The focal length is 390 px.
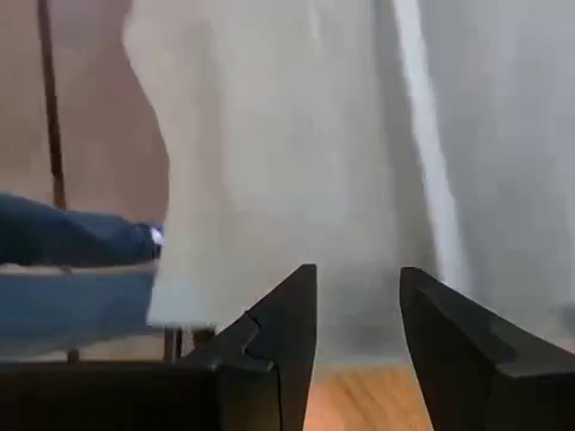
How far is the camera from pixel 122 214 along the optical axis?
4.050ft

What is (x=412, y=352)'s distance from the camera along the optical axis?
0.292ft

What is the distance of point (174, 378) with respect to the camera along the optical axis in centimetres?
3.4

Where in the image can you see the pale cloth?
[445, 157]

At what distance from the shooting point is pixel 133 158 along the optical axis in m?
1.225

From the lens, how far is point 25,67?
153.6cm

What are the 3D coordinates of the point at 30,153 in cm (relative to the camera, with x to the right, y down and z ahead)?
(-92.9, -22.4, 149.2)

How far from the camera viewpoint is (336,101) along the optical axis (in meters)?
0.131

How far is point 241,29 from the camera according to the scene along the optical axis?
15.1 cm

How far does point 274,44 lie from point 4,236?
0.812 metres

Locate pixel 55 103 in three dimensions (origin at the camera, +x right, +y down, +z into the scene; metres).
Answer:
(-0.810, -0.394, 1.435)

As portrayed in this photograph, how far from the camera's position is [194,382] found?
0.034m

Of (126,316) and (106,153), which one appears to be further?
(106,153)

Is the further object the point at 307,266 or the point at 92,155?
the point at 92,155

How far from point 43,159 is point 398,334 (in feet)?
5.314

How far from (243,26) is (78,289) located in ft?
2.521

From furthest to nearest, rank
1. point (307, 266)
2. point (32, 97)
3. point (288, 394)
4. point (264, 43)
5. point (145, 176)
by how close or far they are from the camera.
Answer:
point (32, 97) > point (145, 176) > point (264, 43) > point (307, 266) > point (288, 394)
